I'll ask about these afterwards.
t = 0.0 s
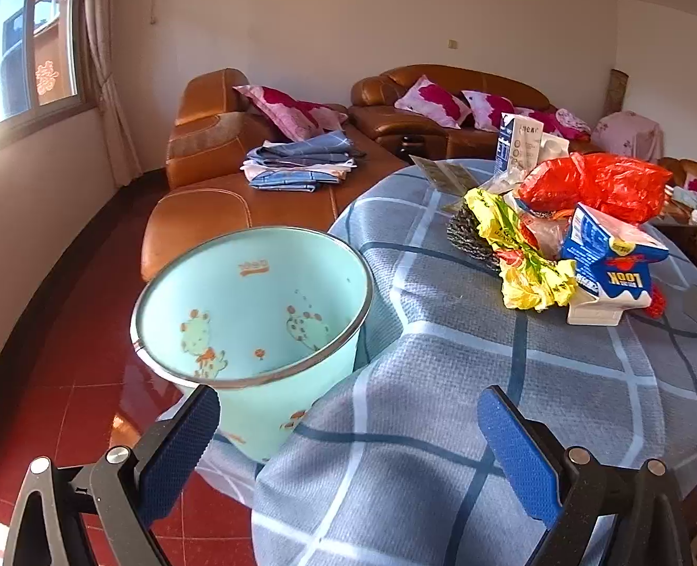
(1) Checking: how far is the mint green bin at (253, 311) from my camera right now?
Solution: about 40.9 centimeters
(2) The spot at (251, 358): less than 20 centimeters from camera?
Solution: no
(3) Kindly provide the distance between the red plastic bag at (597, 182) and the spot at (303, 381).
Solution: about 30.3 centimeters
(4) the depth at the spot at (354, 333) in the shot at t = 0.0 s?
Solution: about 23.2 centimeters
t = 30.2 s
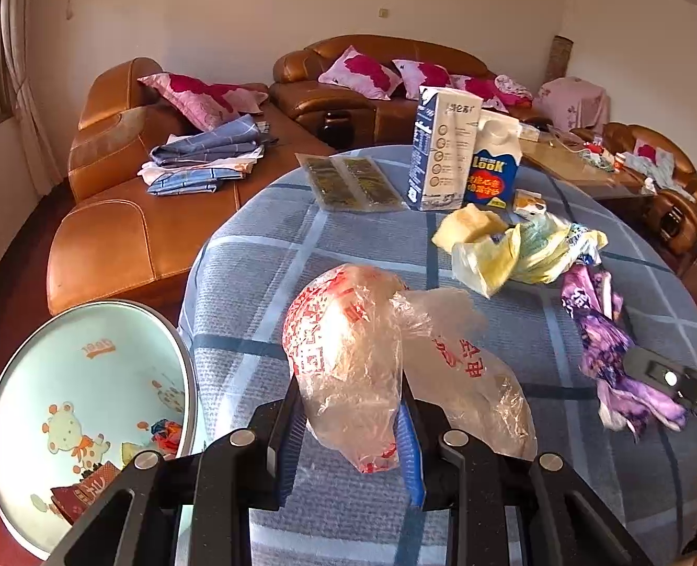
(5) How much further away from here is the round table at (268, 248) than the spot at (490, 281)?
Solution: about 4.7 centimeters
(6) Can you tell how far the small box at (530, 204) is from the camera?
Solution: about 32.8 centimeters
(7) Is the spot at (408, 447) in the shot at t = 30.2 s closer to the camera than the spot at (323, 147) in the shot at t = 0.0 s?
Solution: yes
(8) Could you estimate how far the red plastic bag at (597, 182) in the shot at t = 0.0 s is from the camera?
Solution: about 21.5 centimeters
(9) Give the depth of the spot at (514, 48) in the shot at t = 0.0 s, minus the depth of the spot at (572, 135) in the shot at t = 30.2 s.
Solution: 76.9 centimeters
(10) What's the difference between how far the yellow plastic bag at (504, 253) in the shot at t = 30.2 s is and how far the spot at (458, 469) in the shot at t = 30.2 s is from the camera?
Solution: about 13.9 centimeters
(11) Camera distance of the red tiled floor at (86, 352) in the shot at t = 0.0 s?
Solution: about 92.5 centimeters
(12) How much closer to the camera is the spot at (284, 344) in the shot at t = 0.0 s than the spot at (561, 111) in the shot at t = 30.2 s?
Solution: 206.2 centimeters
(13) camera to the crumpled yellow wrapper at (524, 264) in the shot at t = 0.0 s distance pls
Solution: about 21.3 centimeters
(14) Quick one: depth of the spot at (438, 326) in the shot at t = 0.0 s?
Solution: about 21.1 centimeters
